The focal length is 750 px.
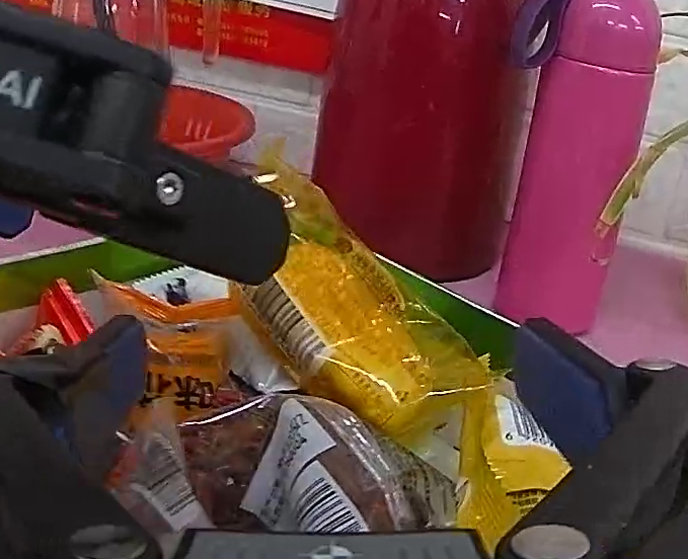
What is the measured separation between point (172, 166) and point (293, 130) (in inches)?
19.02

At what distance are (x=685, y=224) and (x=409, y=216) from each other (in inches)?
8.83

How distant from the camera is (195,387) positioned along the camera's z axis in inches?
9.28

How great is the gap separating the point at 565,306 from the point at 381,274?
196 mm

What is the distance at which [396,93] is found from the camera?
0.437 metres

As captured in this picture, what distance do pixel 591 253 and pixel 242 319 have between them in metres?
0.218

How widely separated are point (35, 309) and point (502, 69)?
292mm

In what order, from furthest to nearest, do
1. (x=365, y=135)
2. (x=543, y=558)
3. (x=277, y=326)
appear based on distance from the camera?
(x=365, y=135)
(x=277, y=326)
(x=543, y=558)

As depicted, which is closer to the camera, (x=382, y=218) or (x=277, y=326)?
(x=277, y=326)

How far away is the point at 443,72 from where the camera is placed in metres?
0.423

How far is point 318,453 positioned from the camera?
7.42 inches

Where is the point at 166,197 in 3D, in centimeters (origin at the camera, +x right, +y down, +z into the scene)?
(-2.9, -1.3, 12.0)

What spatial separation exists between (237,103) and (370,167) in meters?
0.142

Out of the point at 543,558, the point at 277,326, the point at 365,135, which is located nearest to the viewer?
the point at 543,558

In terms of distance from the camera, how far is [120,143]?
0.087 meters

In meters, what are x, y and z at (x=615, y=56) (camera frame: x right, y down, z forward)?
(0.136, -0.107, 0.348)

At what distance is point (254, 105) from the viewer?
23.29 inches

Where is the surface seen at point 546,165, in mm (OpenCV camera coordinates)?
(107, -58, 387)

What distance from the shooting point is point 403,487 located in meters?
0.194

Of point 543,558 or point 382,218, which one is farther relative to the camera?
point 382,218

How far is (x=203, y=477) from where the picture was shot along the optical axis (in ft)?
0.642

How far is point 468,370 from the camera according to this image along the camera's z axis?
235mm
